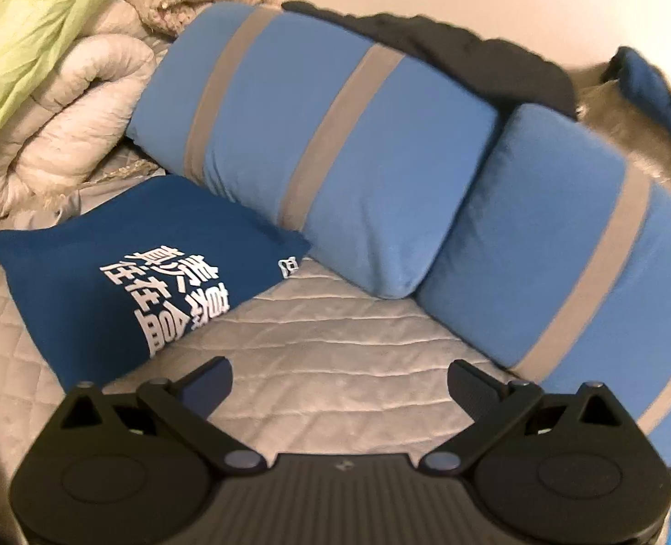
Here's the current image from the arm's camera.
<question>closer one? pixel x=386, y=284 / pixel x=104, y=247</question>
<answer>pixel x=104, y=247</answer>
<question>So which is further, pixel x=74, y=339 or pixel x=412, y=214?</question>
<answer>pixel x=412, y=214</answer>
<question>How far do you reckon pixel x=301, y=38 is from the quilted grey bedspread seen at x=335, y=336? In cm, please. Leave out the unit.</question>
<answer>41.5</answer>
